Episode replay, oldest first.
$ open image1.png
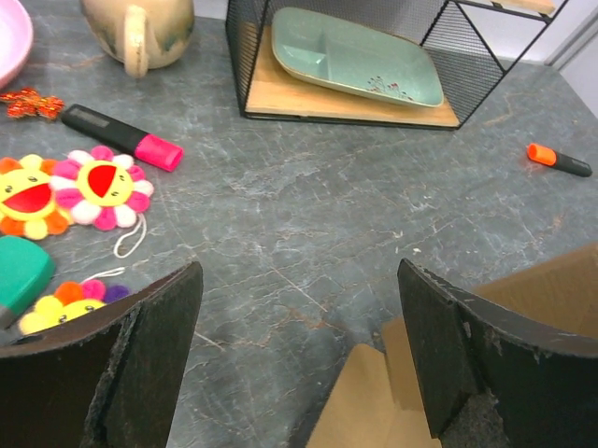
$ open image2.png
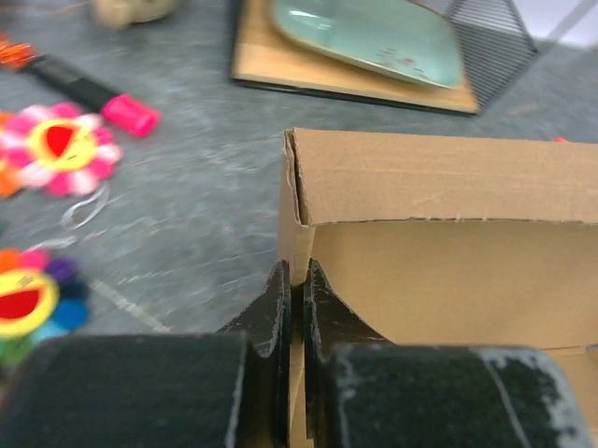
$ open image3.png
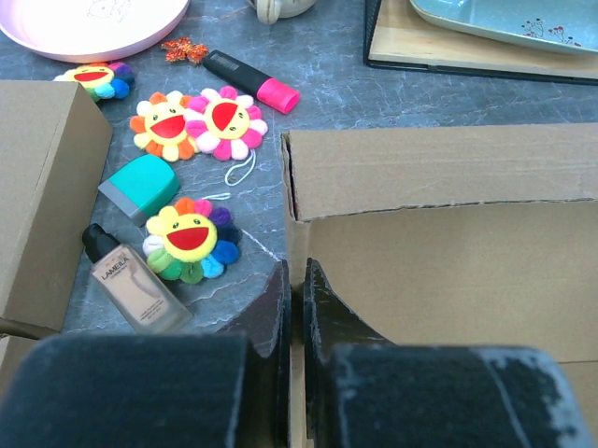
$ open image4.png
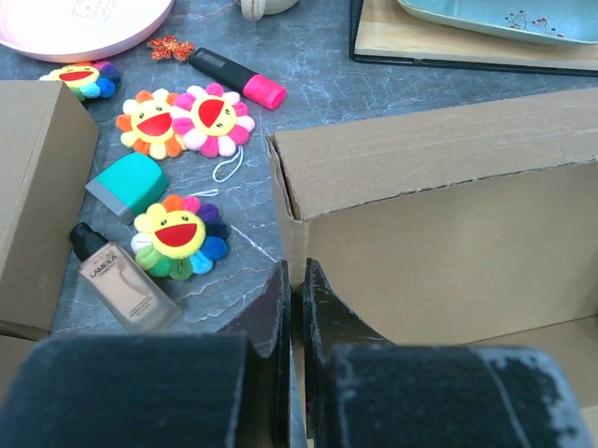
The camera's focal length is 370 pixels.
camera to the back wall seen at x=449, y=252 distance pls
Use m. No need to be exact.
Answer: 0.19 metres
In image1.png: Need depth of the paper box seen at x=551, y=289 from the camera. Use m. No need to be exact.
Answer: 0.17 metres
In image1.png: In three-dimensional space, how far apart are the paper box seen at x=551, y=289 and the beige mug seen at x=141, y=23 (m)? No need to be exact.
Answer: 0.35 metres
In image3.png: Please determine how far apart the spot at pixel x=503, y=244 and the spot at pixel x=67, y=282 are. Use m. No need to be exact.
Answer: 0.29 metres
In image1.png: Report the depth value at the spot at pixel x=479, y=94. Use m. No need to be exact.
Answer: 0.45 metres
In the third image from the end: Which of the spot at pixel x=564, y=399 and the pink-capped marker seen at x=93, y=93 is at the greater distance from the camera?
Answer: the pink-capped marker seen at x=93, y=93
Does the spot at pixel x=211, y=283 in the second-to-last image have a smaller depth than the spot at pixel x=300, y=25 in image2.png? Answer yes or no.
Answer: yes
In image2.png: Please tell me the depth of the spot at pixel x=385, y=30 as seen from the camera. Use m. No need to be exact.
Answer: 0.42 metres
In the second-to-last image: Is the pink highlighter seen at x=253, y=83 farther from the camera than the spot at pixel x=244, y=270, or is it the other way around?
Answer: the pink highlighter seen at x=253, y=83
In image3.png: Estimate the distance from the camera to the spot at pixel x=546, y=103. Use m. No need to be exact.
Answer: 0.37 metres
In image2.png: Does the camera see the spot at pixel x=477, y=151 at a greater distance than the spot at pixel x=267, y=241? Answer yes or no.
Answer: no
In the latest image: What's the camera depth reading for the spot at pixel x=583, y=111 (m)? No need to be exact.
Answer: 0.13 metres
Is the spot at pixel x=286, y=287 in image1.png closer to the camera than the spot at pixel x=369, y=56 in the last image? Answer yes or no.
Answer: yes
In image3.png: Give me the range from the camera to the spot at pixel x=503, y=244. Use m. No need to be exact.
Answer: 0.20 metres
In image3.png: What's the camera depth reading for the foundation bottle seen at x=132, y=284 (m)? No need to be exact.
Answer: 0.25 metres
